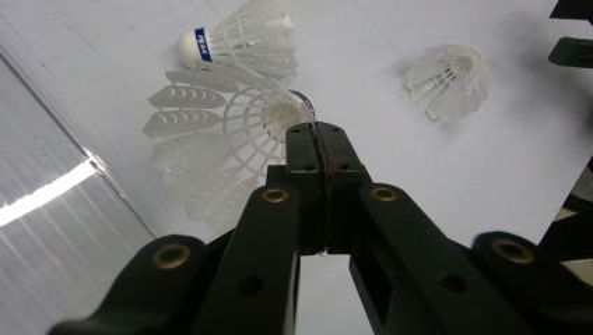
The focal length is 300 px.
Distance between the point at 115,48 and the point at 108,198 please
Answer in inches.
4.1 inches

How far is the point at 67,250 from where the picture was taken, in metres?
0.168 metres

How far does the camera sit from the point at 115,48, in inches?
8.1 inches

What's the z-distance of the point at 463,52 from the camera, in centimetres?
27.0 centimetres

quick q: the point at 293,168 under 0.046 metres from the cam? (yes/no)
no

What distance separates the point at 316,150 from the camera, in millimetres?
102 millimetres

